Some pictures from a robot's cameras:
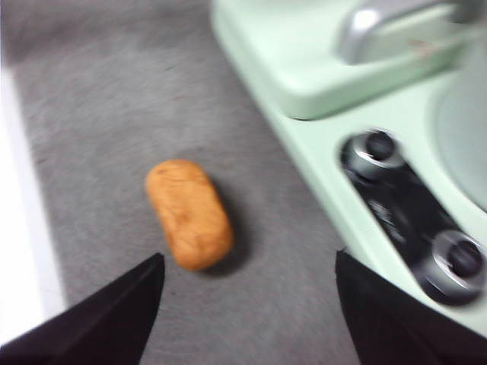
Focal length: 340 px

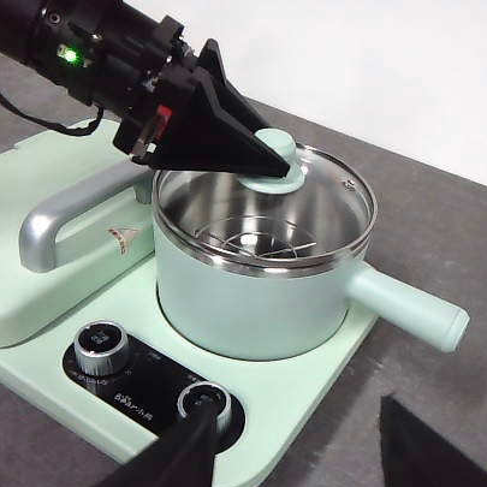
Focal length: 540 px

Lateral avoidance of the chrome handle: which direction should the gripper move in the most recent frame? right
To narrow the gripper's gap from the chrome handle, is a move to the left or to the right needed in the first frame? right
